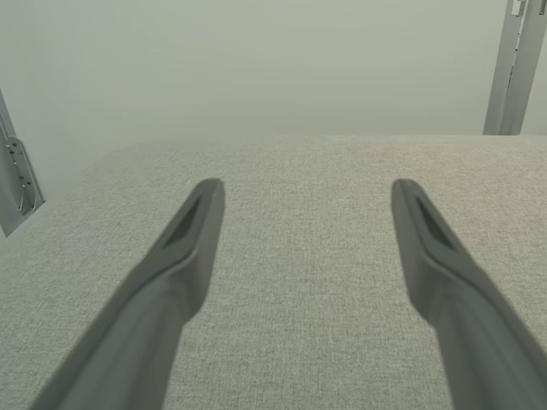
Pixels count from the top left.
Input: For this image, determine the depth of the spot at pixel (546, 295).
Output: 0.269 meters
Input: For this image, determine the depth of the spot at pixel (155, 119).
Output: 0.836 meters
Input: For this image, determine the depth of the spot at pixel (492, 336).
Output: 0.068 meters
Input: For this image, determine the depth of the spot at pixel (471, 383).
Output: 0.068 meters
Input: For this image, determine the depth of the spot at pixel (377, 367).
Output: 0.241 meters
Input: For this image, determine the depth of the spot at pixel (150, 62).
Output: 0.773 meters
